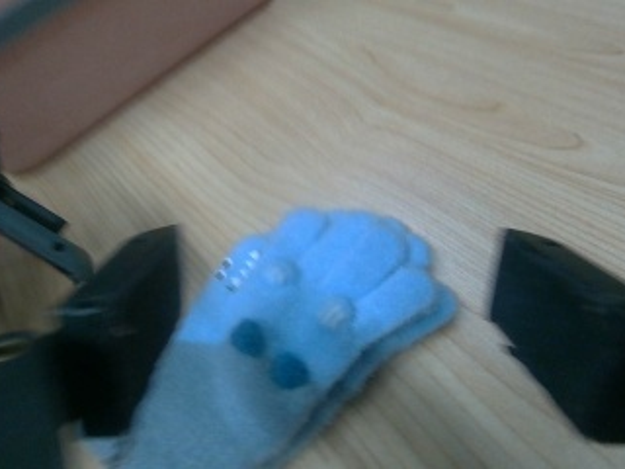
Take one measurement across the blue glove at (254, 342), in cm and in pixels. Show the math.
True span ≈ 7.2 cm
Opposite edges: (207, 287), (326, 425)
Span in pixels = √((326 − 207)² + (425 − 287)²) = 182 px
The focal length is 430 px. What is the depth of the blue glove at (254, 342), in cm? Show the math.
Distance = focal length × true span ÷ span in pixels = 430 × 7.2 ÷ 182 = 17.0 cm
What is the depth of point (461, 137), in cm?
21.0
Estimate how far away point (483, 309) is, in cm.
16.4
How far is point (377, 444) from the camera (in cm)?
14.9
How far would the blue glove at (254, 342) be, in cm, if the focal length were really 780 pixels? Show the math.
Distance = focal length × true span ÷ span in pixels = 780 × 7.2 ÷ 182 = 30.9 cm
